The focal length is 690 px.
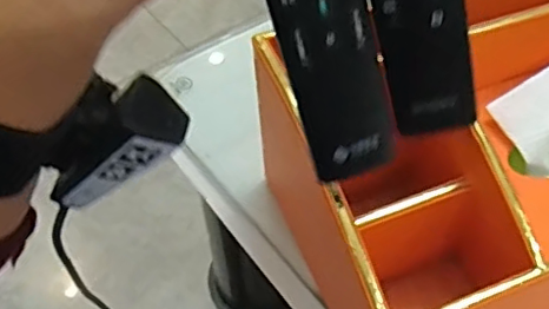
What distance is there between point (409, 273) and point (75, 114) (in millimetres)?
241

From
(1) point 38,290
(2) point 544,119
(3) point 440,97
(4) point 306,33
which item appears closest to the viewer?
(4) point 306,33

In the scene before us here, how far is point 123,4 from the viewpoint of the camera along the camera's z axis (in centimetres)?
23.0

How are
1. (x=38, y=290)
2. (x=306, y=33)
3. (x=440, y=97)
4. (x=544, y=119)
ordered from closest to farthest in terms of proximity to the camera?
1. (x=306, y=33)
2. (x=440, y=97)
3. (x=544, y=119)
4. (x=38, y=290)

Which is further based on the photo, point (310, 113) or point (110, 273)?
point (110, 273)

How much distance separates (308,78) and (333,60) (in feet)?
0.04

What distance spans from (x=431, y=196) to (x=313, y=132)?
11.6cm

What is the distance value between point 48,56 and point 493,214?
26.5cm

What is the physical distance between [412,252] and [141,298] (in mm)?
902

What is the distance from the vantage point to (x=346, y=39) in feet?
0.90

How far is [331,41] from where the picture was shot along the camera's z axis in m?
0.27

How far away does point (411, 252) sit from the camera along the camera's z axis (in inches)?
16.39

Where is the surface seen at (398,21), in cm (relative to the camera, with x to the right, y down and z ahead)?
(5.1, -5.4, 27.4)

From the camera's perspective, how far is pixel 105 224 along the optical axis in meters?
1.36

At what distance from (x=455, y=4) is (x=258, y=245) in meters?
0.26

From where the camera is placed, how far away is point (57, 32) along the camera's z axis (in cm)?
22.8

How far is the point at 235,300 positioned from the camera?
0.72 meters

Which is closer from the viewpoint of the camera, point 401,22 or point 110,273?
point 401,22

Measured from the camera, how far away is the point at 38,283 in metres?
1.24

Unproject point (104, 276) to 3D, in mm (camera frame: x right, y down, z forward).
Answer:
(-303, 218, 1297)

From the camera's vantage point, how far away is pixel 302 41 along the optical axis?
0.885ft

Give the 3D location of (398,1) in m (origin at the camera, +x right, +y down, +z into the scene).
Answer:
(0.050, -0.061, 0.269)
